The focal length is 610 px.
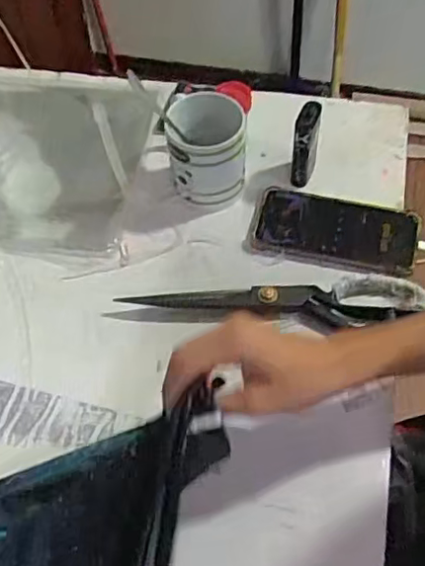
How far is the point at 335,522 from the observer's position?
48.1 cm

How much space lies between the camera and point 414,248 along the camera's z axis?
1.975 ft

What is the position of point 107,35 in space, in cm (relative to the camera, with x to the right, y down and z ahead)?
(-32.3, -76.1, 187.7)

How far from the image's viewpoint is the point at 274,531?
0.479 meters

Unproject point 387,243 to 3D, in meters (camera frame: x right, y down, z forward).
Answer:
(0.175, -0.039, 0.613)

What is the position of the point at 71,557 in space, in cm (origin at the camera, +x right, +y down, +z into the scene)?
(-10.3, 20.1, 44.0)

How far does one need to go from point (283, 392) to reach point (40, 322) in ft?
0.934

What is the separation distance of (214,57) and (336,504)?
1.687m

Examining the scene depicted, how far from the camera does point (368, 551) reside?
473 mm

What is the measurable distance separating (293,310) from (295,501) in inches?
6.81

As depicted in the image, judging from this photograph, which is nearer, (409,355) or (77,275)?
(409,355)

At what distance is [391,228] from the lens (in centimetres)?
62.3

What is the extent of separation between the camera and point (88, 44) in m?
2.005

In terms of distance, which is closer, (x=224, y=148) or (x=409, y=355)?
(x=409, y=355)

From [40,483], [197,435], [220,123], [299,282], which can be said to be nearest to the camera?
[197,435]

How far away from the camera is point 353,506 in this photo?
486 millimetres

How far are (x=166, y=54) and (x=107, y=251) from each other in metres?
1.480

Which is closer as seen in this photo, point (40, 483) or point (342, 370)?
point (342, 370)

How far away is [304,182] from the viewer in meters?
0.666

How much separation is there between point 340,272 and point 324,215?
0.074m

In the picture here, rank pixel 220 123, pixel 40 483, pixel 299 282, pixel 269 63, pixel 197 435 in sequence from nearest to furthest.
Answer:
pixel 197 435 < pixel 40 483 < pixel 299 282 < pixel 220 123 < pixel 269 63

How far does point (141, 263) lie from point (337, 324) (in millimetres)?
205

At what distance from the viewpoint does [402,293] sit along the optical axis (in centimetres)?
57.9
